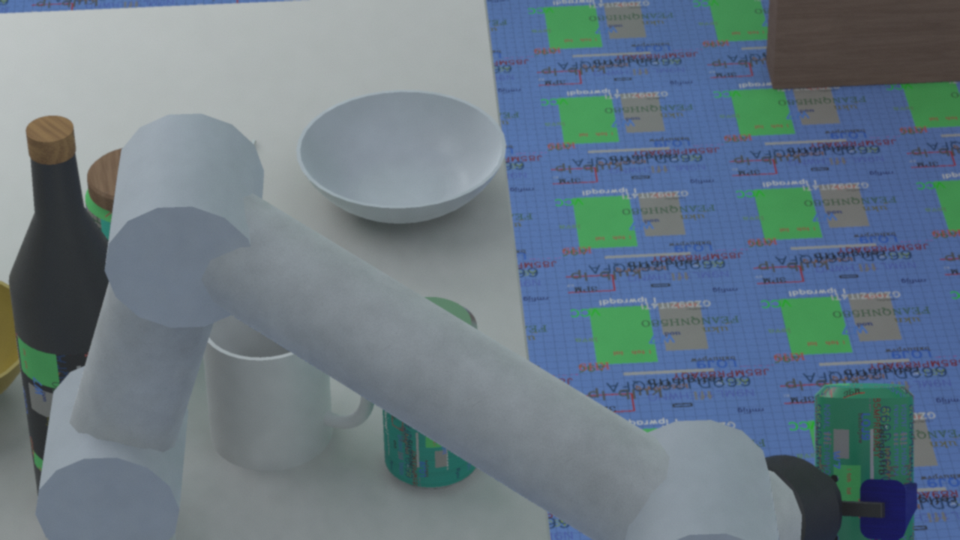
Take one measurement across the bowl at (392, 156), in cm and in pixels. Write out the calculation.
Real size ~ 16.0 cm
Edges: (297, 156), (504, 156)
Apparent size = 504 - 297 = 207 px
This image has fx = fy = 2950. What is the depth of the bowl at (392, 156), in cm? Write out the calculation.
Distance from the camera = focal length * real size / apparent size = 2950 * 16.0 / 207 = 228.0 cm
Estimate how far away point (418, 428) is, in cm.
165.2
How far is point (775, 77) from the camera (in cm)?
396.6
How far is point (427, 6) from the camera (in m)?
2.536
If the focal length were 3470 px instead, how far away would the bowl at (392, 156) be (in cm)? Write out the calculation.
Distance from the camera = focal length * real size / apparent size = 3470 * 16.0 / 207 = 268.2 cm
